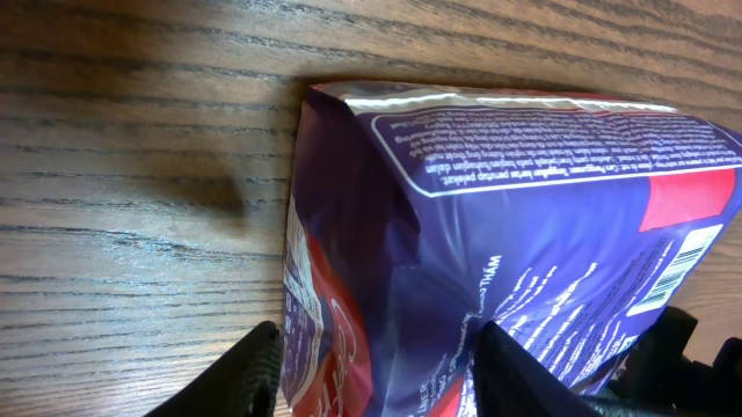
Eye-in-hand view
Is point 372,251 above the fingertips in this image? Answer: Yes.
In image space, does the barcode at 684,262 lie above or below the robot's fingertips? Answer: Above.
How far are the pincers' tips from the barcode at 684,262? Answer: Roughly 0.094 m.
